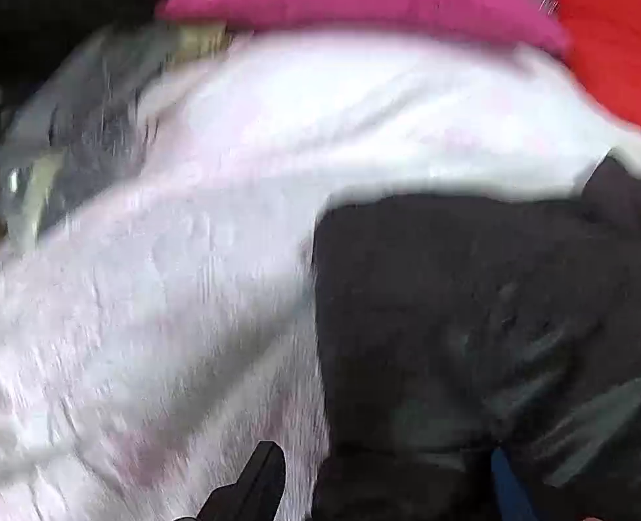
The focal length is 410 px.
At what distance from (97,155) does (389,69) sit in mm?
305

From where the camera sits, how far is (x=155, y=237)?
0.953ft

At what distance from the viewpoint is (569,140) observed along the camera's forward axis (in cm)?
33.7

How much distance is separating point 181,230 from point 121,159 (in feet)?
0.571

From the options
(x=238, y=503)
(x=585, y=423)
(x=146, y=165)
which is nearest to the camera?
(x=238, y=503)

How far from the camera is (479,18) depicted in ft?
1.069

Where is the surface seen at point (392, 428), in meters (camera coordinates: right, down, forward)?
(0.021, 0.050, 0.112)

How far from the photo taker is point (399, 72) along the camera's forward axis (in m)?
0.363

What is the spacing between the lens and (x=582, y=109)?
37.2 cm

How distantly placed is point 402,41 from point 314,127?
0.434ft

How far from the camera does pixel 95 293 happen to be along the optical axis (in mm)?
252

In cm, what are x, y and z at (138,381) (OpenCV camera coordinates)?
(-9.8, 5.8, 19.0)

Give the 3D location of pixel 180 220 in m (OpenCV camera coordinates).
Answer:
(-0.110, -0.035, 0.303)

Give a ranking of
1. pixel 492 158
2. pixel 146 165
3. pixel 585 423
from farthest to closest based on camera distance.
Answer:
pixel 146 165 > pixel 492 158 > pixel 585 423

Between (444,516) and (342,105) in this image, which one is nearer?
(444,516)

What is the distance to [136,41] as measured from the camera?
39.4cm

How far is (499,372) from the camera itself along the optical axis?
113 mm

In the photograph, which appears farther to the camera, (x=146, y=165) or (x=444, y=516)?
(x=146, y=165)

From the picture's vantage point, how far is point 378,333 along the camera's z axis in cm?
13.2

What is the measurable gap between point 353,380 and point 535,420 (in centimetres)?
6.0

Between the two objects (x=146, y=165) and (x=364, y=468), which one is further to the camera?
(x=146, y=165)

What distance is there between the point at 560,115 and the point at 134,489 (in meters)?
0.467

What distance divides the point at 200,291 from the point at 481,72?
1.116ft
